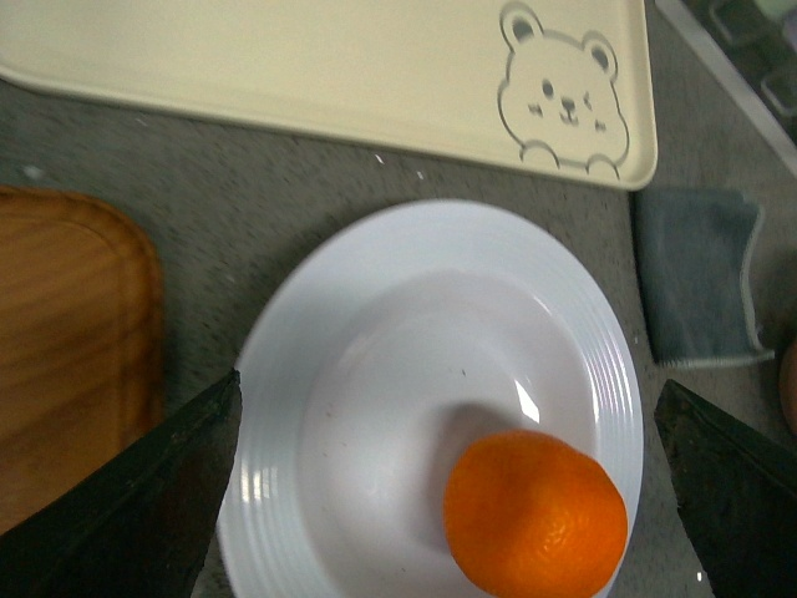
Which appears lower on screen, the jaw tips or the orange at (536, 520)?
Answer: In the photo, the orange at (536, 520) appears lower than the jaw tips.
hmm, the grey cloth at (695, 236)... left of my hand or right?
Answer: Going by the photo, right.
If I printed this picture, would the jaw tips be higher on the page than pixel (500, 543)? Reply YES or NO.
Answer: YES.
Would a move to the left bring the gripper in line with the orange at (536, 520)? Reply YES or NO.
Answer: NO
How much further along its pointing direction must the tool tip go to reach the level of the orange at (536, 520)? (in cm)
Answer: 3.9 cm more.
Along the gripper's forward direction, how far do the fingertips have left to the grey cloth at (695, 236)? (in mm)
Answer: 250 mm along the approach axis.
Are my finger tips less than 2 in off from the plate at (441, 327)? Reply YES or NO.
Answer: NO
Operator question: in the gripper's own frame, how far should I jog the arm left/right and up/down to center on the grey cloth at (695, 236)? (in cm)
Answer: It's 20.2 cm right and 6.5 cm down in the gripper's frame.
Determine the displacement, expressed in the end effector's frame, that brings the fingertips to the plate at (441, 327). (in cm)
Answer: Using the gripper's own axes, the move from the fingertips to the plate at (441, 327) is 1.1 cm right, 6.3 cm down and 12.7 cm forward.
